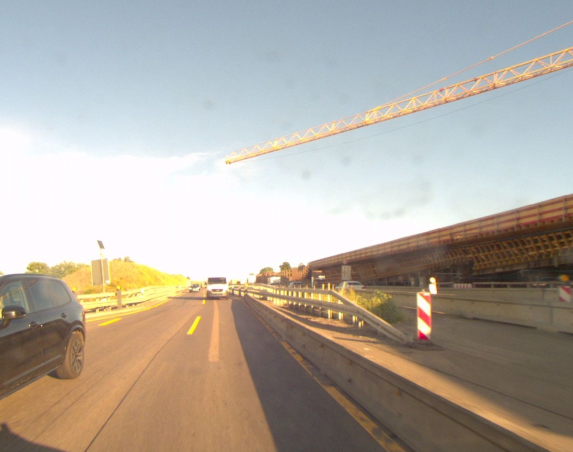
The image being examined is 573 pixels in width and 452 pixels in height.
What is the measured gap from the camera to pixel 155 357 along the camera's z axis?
8516 millimetres

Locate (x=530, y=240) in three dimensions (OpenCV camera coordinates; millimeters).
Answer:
(16699, 1312, 32331)

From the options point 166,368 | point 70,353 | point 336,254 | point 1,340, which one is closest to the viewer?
point 1,340

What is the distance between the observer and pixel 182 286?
74.4 metres

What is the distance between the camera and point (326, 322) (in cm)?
1603

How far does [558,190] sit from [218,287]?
26852mm

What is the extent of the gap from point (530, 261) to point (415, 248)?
11622mm

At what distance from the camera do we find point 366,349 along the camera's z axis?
963 cm

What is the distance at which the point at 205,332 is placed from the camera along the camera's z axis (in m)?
13.0

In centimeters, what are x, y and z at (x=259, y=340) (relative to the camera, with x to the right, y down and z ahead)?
(-84, 326, 1131)

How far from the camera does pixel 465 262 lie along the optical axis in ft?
130

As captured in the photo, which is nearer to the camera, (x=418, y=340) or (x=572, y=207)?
(x=418, y=340)

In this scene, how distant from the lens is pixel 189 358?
332 inches

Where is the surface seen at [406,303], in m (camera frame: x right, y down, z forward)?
(5.91, 4.07, 21.87)

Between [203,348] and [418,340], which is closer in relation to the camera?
[203,348]

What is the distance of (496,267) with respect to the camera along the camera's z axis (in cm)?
3629

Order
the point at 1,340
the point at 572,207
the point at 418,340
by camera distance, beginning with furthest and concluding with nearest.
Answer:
the point at 572,207, the point at 418,340, the point at 1,340

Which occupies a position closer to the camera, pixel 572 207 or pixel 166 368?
pixel 166 368

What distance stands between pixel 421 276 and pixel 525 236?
15.8 meters

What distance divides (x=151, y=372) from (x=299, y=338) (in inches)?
132

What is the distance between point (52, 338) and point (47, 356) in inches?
14.8

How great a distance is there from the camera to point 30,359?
4.51m

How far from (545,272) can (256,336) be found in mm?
27068
